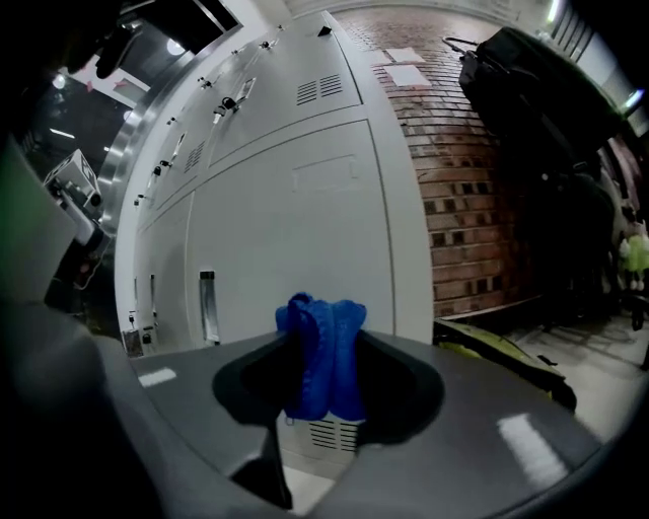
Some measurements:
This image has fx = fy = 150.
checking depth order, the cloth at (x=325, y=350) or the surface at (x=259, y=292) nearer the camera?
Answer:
the cloth at (x=325, y=350)
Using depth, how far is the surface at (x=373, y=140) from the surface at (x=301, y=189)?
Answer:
about 8.7 cm
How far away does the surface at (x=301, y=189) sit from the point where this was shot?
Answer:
about 14.3 cm
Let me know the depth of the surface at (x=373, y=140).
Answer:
about 12.5 cm
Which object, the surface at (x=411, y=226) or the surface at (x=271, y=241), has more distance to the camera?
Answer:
the surface at (x=271, y=241)
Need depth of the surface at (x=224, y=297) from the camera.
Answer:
about 16.5 cm
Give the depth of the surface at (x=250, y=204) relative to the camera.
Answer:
about 16.2 cm
